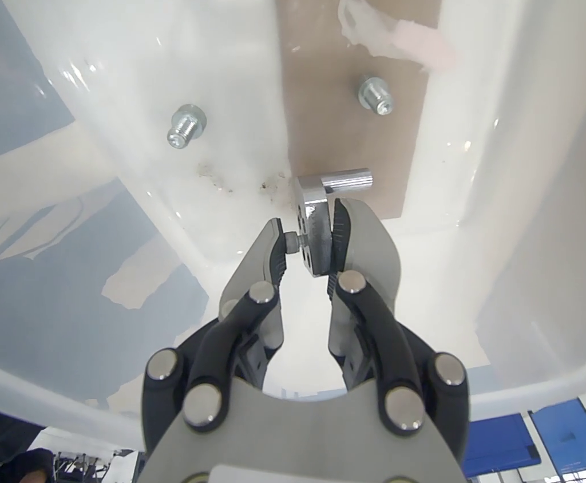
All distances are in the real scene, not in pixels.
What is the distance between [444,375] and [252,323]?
0.052m

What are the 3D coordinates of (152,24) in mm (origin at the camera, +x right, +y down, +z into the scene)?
(-48, -74, 86)

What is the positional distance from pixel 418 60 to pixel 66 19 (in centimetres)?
12.9

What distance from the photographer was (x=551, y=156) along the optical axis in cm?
13.9

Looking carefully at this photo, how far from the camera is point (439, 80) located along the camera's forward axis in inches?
4.23

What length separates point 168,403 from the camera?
0.219ft

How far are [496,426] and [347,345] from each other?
1.090 metres

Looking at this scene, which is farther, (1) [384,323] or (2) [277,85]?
(2) [277,85]

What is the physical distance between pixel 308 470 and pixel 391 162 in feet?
0.419

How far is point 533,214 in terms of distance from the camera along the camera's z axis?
170mm

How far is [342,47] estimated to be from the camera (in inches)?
3.79

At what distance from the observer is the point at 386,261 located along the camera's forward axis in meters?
0.099

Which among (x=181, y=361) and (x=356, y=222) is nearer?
(x=181, y=361)

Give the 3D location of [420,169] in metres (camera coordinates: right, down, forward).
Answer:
(0.069, -0.038, 0.141)

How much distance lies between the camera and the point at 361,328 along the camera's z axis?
0.080m

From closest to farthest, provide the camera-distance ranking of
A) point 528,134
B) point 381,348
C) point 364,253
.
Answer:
point 381,348 < point 364,253 < point 528,134

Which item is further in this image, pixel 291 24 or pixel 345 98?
pixel 345 98

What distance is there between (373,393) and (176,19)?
127 millimetres

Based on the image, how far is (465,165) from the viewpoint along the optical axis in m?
0.140

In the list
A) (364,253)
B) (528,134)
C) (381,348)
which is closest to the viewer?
(381,348)

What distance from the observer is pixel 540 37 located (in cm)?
9.5

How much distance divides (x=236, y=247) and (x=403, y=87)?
0.123 metres

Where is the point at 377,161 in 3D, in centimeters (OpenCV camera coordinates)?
(4.4, -4.0, 13.5)
